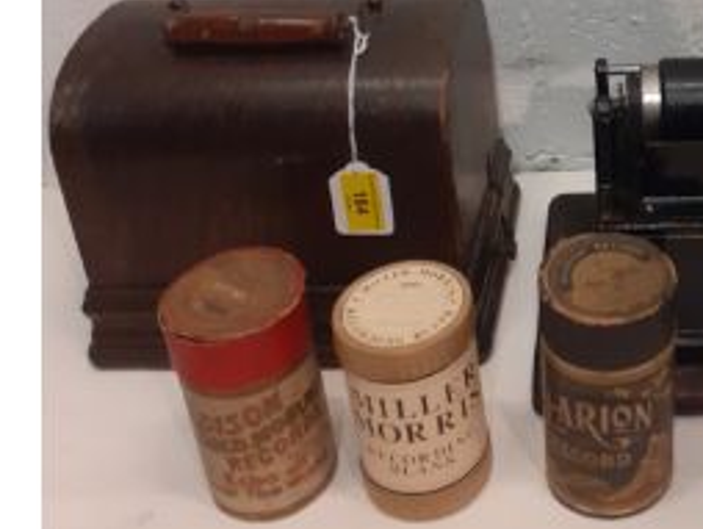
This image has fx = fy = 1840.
Is the cylinder record canister at <607, 372> nearer the camera than pixel <372, 15>, or is it the reverse? the cylinder record canister at <607, 372>
What's the distance from my viewpoint to the canister lid at <236, 319> (inches)? around 32.5 in
Does pixel <120, 128> lie beyond 30 in of the camera? True or false? true
At what distance from the camera does pixel <239, 65> appear (inches)? around 35.8 in
what is distance of pixel <175, 126> to the camera
Measure in inches. around 35.5 in
Now find how far the canister lid at <236, 319> is from the cylinder record canister at <607, 372>. Measure in inches. around 6.6 in
How far does pixel <239, 65> sit from pixel <175, 126> (inches)? around 1.7 in
